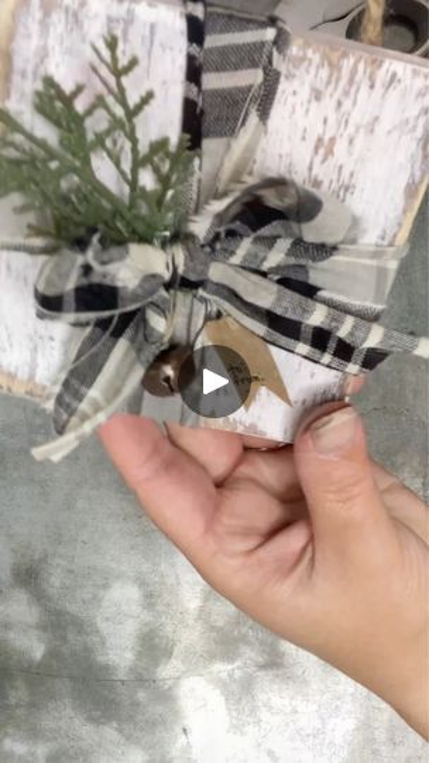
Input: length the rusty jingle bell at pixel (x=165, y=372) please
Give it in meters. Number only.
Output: 0.017
